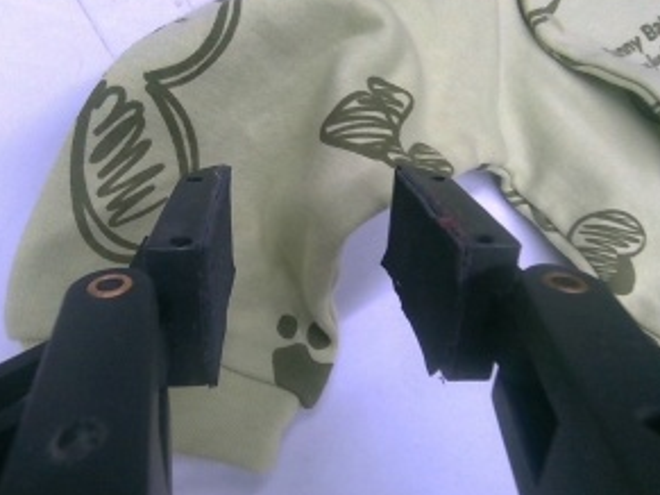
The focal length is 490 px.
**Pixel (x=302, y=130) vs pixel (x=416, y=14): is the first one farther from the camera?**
No

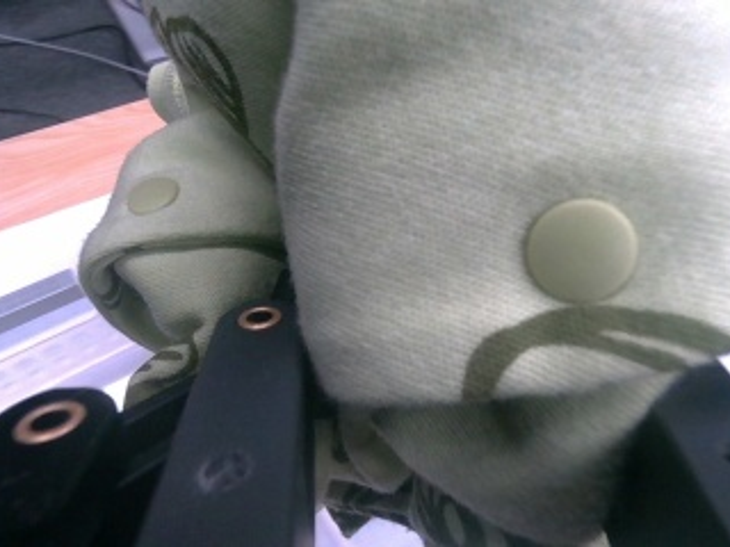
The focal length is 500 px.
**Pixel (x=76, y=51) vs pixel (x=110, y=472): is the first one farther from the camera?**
Yes

